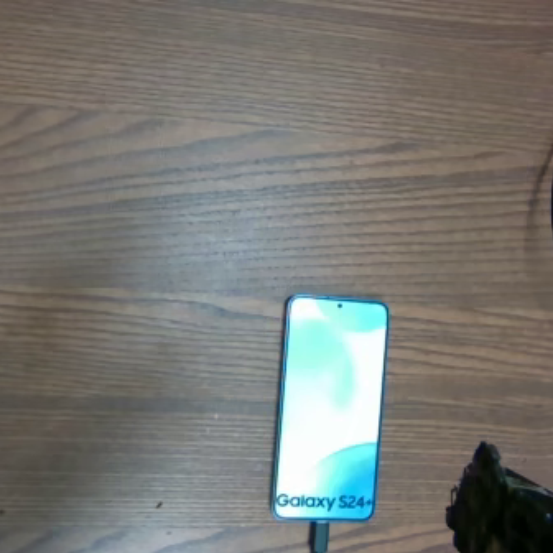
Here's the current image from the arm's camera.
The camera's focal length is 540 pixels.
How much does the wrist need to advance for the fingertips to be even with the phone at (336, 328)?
25.9 cm.

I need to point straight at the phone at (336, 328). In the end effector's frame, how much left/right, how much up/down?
8.8 cm right and 11.4 cm down.

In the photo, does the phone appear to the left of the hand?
No.

